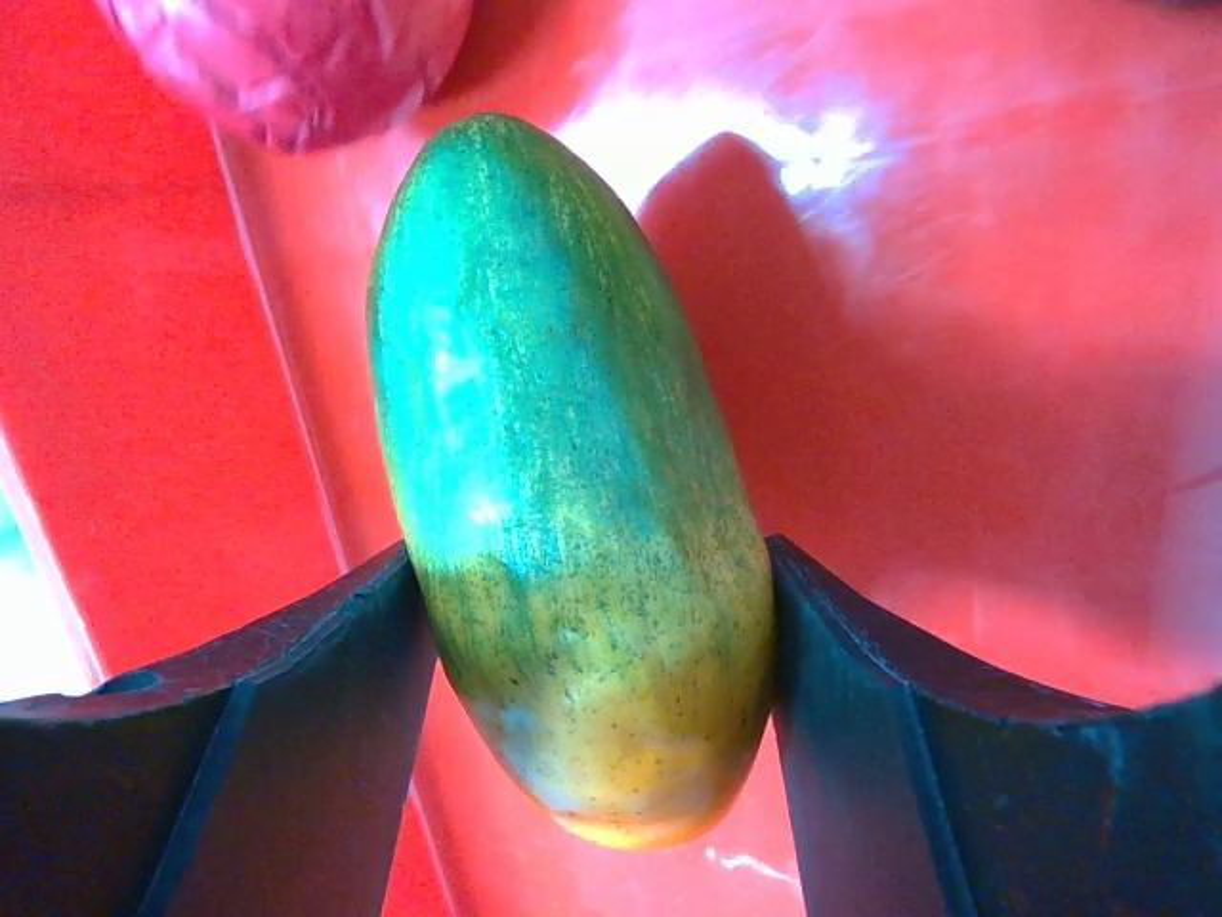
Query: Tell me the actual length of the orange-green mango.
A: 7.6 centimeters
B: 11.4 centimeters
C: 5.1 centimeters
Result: B
